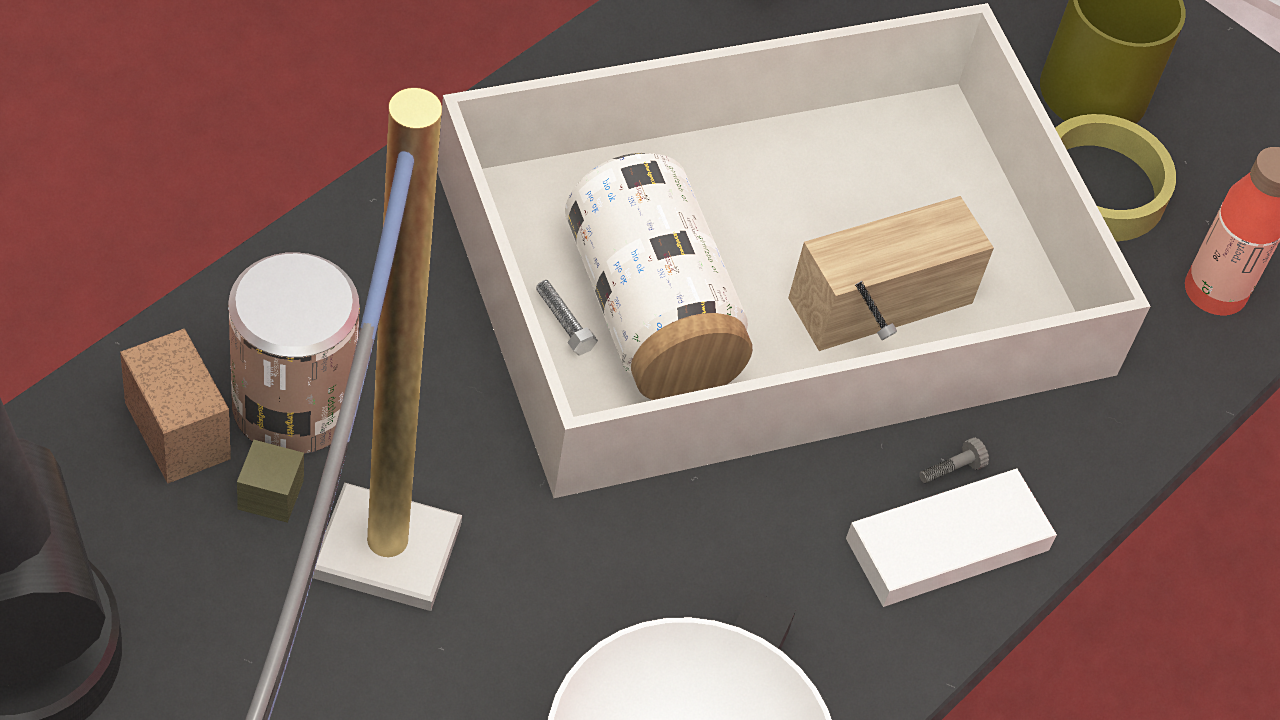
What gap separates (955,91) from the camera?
5.525 ft

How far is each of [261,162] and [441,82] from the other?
9.52 inches

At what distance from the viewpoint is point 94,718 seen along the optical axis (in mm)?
1341

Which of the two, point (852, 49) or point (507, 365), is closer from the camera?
point (507, 365)

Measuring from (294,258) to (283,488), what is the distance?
13.3 centimetres

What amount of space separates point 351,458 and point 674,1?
44.4cm

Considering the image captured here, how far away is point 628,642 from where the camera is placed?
1.35 m

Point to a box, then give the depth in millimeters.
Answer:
[176,405], 1399 millimeters

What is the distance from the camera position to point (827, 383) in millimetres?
1451

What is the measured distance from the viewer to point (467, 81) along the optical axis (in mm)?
2851

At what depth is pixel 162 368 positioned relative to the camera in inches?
55.62

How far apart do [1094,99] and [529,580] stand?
537mm

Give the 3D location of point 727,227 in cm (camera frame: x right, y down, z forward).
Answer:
(5.7, -8.7, 159.0)

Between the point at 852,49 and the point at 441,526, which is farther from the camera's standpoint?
the point at 852,49

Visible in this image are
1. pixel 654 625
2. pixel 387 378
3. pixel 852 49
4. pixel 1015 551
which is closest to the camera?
pixel 387 378

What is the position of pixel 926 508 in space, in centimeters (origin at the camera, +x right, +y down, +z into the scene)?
(17.2, 8.9, 146.1)

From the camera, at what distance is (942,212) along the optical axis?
1542 mm

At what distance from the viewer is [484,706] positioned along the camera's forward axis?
137.3 cm
